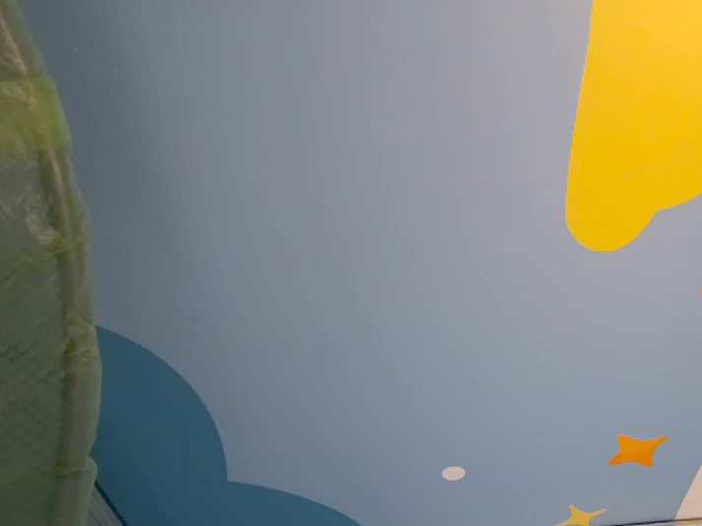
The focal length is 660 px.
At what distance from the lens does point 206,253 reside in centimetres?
49.4

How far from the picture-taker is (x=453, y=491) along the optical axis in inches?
26.92

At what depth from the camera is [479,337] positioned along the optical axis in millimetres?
520

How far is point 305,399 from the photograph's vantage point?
59.2 cm

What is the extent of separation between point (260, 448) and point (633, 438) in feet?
1.131

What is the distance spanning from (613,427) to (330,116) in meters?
0.393

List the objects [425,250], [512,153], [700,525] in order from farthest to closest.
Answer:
[700,525], [425,250], [512,153]

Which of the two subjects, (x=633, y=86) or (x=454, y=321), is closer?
(x=633, y=86)

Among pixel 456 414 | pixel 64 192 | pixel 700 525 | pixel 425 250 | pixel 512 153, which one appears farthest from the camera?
pixel 700 525

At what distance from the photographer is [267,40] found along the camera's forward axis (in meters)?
0.378

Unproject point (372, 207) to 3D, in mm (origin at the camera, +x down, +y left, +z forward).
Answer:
(-33, -17, 445)

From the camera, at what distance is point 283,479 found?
679 millimetres

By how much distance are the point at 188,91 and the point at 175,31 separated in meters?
0.034

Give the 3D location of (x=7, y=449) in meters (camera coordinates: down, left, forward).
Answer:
(0.049, 0.092, 0.230)

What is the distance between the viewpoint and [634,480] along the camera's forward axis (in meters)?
0.656

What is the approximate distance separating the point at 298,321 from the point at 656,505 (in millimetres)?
461

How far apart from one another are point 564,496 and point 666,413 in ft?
0.540

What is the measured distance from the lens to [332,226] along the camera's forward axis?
1.509 feet

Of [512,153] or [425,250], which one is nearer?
[512,153]

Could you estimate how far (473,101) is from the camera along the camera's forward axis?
15.02 inches

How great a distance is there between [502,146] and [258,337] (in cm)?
24.4

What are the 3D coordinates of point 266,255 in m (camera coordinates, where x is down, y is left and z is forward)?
(-0.005, 0.050, 0.487)

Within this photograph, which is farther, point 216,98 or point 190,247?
point 190,247
